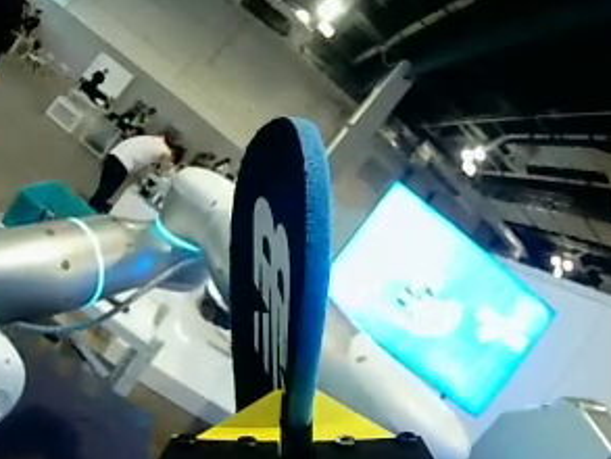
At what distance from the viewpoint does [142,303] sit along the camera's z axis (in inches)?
67.34

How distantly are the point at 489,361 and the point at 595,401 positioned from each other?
59.21 inches

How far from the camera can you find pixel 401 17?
6.457 meters

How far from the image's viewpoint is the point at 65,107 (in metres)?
6.405

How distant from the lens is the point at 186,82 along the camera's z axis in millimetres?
7809

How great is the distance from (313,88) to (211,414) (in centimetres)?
693.2

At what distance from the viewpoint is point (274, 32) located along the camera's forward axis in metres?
8.082

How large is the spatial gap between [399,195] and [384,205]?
8.3 centimetres

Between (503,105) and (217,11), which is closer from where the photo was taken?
(503,105)

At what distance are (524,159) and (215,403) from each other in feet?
21.214

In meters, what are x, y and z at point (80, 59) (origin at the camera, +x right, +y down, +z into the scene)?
(-4.259, -3.207, 7.133)

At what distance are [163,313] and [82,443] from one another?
1.086 m

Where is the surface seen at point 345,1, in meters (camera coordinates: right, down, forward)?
(0.693, -3.941, 6.889)

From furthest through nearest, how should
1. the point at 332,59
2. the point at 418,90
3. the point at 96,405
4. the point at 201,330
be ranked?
the point at 332,59 → the point at 418,90 → the point at 201,330 → the point at 96,405

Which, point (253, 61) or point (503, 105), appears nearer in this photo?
point (503, 105)

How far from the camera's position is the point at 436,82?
23.330 feet

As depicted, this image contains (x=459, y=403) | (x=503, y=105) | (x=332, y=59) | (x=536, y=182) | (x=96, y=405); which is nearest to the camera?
(x=96, y=405)

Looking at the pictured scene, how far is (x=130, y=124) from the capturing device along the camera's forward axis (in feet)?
23.312

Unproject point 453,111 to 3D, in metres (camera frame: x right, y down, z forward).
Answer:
(2.652, -2.099, 7.394)

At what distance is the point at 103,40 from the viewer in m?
7.177

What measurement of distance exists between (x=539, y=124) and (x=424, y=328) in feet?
18.120

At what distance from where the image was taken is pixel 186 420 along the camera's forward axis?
2.562 meters

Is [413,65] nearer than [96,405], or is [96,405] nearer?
[96,405]
